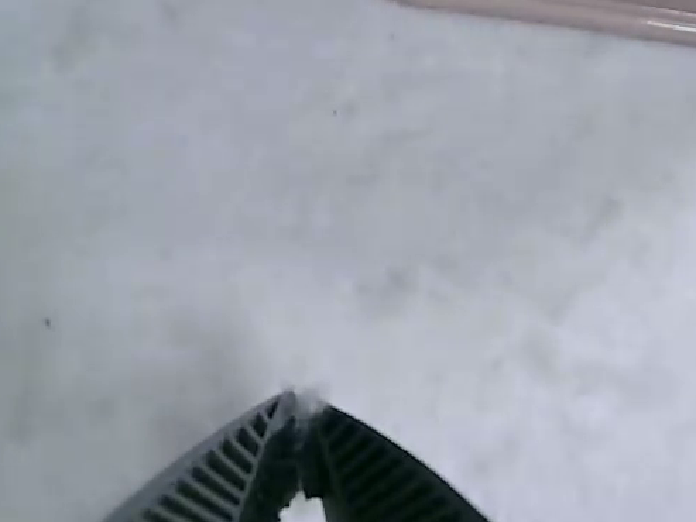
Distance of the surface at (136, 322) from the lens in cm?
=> 13.4 cm.
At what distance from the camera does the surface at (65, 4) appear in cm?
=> Roughly 14.9 cm.
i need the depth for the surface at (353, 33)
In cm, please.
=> The surface at (353, 33) sits about 15.2 cm away.
